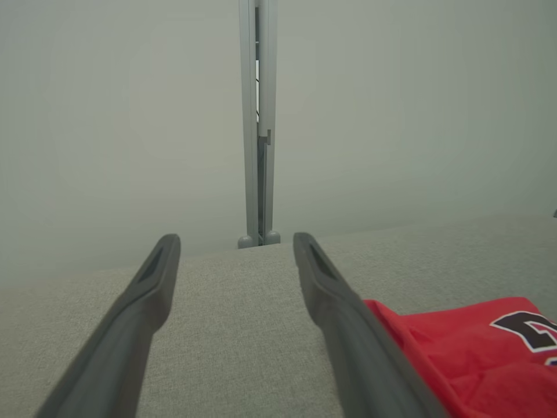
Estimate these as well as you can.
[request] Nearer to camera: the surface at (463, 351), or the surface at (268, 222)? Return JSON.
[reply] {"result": "surface at (463, 351)"}
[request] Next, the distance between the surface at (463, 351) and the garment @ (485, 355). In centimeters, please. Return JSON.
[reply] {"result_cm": 1.5}
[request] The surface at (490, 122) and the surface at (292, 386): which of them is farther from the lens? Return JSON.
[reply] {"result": "surface at (490, 122)"}
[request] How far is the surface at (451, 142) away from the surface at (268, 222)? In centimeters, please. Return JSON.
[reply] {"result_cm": 52.1}
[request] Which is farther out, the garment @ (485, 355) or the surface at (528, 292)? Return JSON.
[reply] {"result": "surface at (528, 292)"}
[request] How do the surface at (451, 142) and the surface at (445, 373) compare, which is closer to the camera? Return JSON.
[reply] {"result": "surface at (445, 373)"}
